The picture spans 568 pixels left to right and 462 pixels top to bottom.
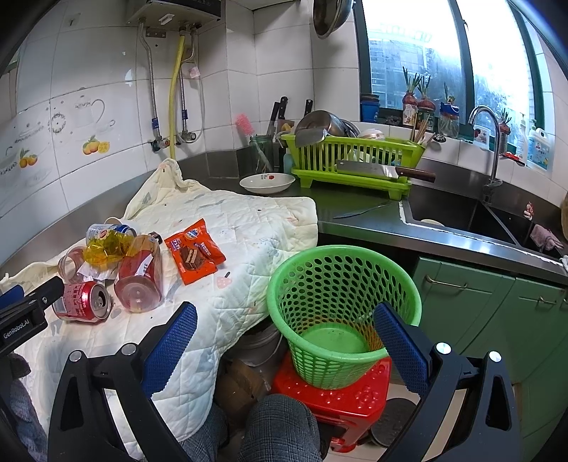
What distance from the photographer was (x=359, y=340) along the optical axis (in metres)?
0.50

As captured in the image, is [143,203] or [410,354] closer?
[410,354]

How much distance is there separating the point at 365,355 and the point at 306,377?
0.686 ft

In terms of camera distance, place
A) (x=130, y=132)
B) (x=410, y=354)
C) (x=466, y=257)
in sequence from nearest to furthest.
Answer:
(x=410, y=354) → (x=466, y=257) → (x=130, y=132)

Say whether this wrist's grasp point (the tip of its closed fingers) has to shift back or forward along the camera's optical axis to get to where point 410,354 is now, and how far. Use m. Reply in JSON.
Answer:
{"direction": "back", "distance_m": 0.063}

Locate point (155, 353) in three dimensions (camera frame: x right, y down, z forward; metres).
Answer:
(-0.049, 0.043, 0.066)

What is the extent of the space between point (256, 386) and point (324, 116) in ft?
3.09

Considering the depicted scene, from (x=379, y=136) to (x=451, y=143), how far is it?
36.8 cm

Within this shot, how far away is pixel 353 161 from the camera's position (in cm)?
58.0

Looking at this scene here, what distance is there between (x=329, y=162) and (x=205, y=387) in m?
0.65

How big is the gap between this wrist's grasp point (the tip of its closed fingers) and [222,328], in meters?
0.22

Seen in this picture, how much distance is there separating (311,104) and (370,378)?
1.00m

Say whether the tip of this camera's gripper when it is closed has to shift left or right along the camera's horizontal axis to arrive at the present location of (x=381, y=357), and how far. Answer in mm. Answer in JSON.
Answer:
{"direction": "right", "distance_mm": 129}

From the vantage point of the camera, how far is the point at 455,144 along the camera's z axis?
63.3cm

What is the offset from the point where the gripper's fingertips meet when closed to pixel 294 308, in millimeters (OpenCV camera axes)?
(22, 109, 334)

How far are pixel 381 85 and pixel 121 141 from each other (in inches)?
41.48

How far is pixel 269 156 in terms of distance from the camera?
87.5cm

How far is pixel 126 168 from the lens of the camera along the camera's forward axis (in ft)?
1.84

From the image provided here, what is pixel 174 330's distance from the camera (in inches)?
3.33

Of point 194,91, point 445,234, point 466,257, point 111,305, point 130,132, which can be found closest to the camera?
point 111,305

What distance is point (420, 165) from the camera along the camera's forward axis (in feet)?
2.38

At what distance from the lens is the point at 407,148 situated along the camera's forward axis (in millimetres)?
502

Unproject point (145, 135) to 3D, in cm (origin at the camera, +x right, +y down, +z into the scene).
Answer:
(-48.4, -37.3, 58.7)

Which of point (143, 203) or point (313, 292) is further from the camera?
point (143, 203)

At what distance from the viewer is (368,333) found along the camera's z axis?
0.48 m

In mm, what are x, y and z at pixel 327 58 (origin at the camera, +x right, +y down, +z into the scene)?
(189, -780, 671)

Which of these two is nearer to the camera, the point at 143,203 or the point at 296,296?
the point at 296,296
